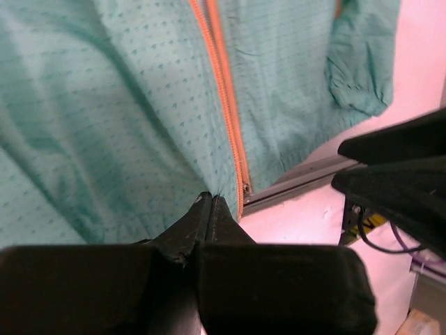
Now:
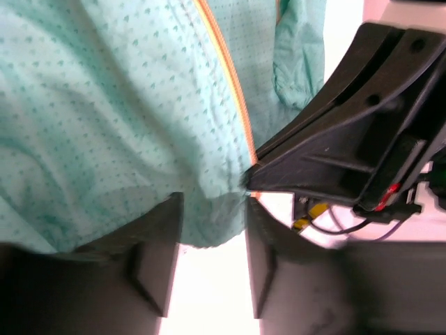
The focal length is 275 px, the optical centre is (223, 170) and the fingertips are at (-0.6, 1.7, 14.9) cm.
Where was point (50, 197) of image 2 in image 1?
[81, 191]
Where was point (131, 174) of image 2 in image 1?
[154, 173]
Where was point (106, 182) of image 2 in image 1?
[132, 180]
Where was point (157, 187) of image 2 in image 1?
[177, 188]
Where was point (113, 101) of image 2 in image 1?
[134, 102]
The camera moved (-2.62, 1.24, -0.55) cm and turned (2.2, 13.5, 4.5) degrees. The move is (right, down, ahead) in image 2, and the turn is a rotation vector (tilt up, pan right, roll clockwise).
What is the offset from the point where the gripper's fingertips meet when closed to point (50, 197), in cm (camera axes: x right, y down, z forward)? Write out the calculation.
In image 1: (81, 191)
Lens distortion: small
With the camera's turn undone = (81, 191) rotated by (-2.2, -13.5, -4.5) degrees = (-12, 222)
Shift in x = -12 - 50 = -62 px
Pixels from centre = -12 - 223 = -235 px
Depth = (focal length * move right - pixels from centre * move ahead) / shift = (275 * (-2.62) - (-235) * (-0.55)) / (-62) = (-720.5 - 129.25) / (-62) = -849.75 / (-62) = 13.7 cm
Right of the camera = (x - centre x) * depth / focal length = (50 - 223) * 13.7 / 275 = -8.6 cm
Down from the camera = (y - centre y) * depth / focal length = (197 - 170) * 13.7 / 275 = 1.3 cm
Offset = (right, down, depth) - fingertips = (-8.6, 1.3, 13.7) - (-0.6, 1.7, 14.9) = (-8.0, -0.4, -1.2) cm
If I closed now, would that point be between the fingertips? no
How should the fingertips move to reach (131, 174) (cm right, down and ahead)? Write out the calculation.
In image 1: (154, 173)
Lens distortion: small
With the camera's turn undone = (154, 173) rotated by (-2.2, -13.5, -4.5) degrees = (80, 193)
Shift in x = 80 - 131 = -51 px
Pixels from centre = 80 - 223 = -143 px
Depth = (focal length * move right - pixels from centre * move ahead) / shift = (275 * (-2.62) - (-143) * (-0.55)) / (-51) = (-720.5 - 78.65) / (-51) = -799.15 / (-51) = 15.7 cm
Right of the camera = (x - centre x) * depth / focal length = (131 - 223) * 15.7 / 275 = -5.3 cm
Down from the camera = (y - centre y) * depth / focal length = (174 - 170) * 15.7 / 275 = 0.2 cm
Offset = (right, down, depth) - fingertips = (-5.3, 0.2, 15.7) - (-0.6, 1.7, 14.9) = (-4.7, -1.5, 0.8) cm
If I closed now, would that point be between the fingertips? no
